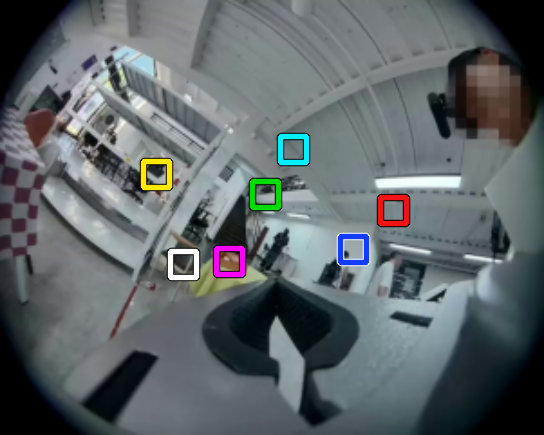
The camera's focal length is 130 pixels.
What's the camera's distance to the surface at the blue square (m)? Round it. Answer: 3.2
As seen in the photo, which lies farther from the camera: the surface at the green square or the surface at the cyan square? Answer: surface at the green square
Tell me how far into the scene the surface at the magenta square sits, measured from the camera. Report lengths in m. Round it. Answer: 0.9
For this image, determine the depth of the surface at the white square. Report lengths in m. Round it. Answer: 1.1
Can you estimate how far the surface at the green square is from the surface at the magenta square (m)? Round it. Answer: 5.1
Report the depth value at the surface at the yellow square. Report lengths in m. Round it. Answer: 2.3
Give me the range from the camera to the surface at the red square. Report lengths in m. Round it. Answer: 2.3
